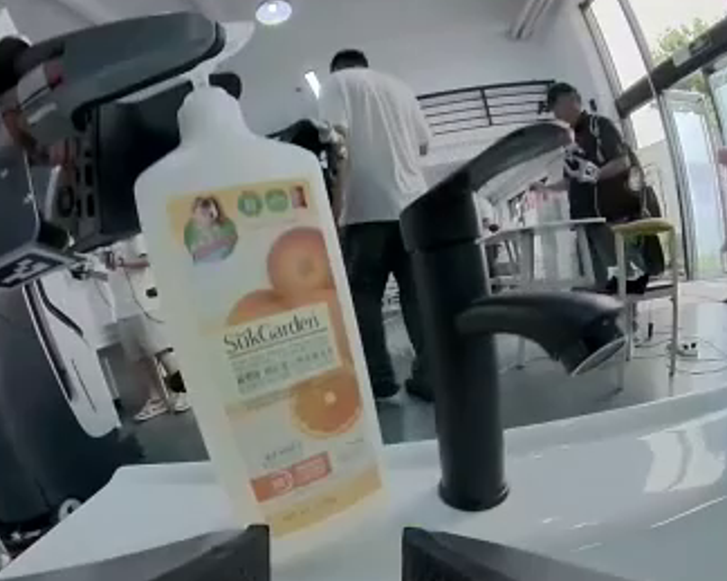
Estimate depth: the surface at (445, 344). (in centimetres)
approx. 17.5 centimetres
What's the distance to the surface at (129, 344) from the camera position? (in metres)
approx. 2.036 metres
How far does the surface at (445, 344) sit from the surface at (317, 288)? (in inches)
approx. 2.9 inches
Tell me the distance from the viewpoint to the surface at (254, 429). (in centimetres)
approx. 15.2 centimetres
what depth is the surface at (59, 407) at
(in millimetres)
approx. 940 millimetres
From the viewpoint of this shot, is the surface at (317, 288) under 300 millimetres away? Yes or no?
yes
